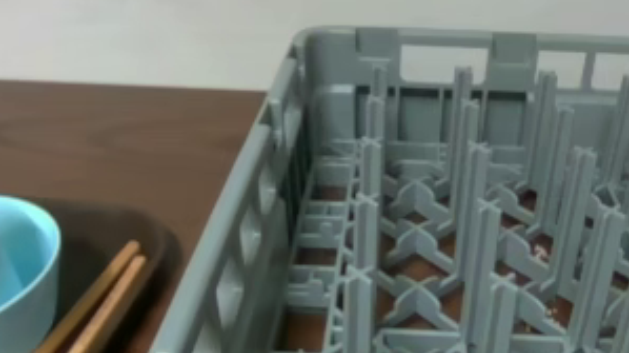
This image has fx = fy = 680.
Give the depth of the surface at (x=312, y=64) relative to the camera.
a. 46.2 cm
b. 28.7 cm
a

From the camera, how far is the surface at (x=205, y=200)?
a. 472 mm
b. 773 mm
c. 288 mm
a

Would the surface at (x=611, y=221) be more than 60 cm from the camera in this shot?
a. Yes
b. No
b

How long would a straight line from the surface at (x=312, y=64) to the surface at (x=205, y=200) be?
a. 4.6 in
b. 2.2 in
a

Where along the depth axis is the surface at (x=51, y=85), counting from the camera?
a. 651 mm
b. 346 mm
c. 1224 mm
a

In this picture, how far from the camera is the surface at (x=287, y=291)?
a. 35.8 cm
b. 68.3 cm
a

